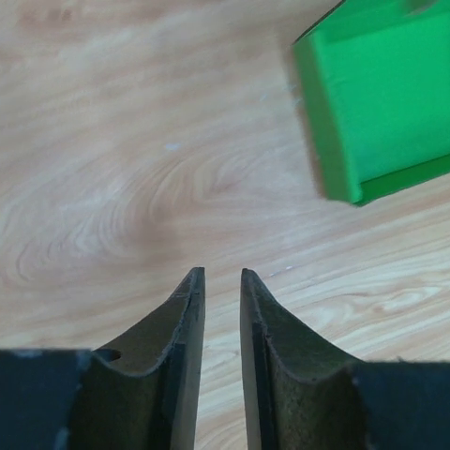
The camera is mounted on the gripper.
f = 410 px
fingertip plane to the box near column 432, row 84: 118 mm.
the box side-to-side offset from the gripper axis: Right 113 mm.
